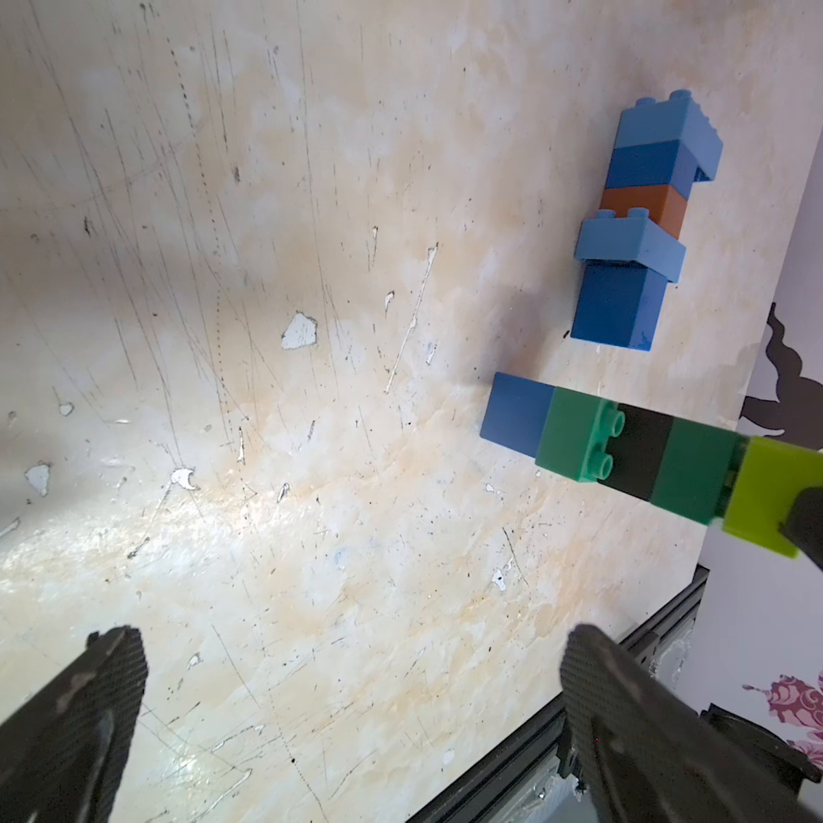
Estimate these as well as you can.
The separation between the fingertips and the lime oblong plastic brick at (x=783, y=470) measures 14.4 cm.
